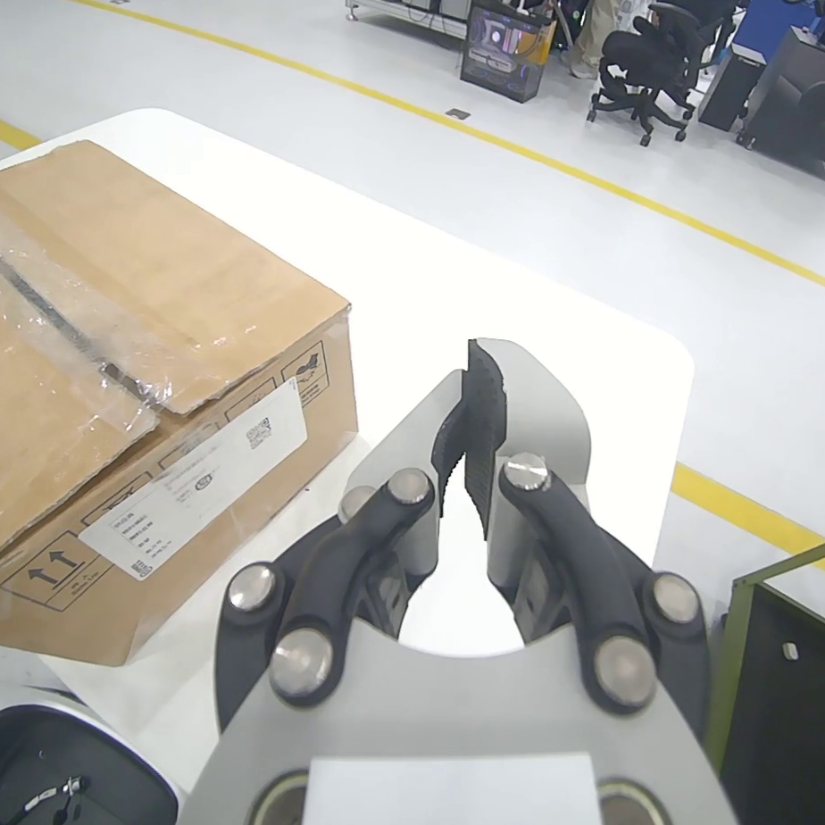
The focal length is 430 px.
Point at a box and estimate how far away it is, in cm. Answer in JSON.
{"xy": [134, 315], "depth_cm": 21.4}
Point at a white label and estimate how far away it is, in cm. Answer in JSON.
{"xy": [150, 525], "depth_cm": 21.6}
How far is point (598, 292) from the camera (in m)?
1.50
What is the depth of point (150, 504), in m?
0.21
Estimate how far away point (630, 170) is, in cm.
204.1
